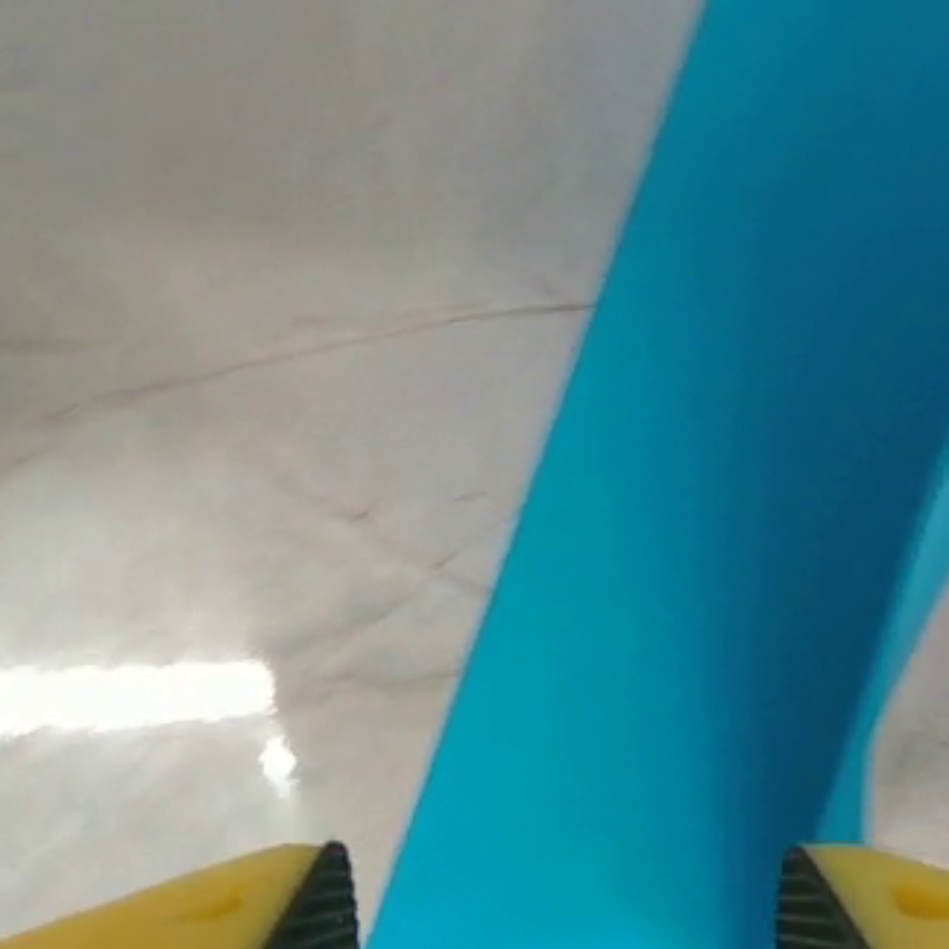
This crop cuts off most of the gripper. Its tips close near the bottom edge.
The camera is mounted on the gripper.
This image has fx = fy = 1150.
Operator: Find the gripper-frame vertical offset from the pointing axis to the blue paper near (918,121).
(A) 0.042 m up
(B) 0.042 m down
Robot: (A) 0.042 m up
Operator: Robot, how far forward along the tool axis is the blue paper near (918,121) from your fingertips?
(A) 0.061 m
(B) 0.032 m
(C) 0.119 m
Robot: (C) 0.119 m
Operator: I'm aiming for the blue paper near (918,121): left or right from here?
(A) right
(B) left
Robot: (A) right
